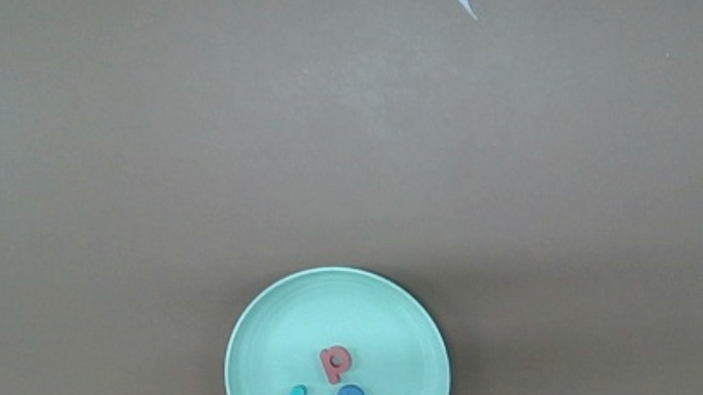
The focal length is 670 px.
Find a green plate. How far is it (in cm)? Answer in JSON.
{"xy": [318, 309], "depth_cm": 59.6}
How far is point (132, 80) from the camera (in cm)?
58.4
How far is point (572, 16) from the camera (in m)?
0.552
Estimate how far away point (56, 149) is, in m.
0.597
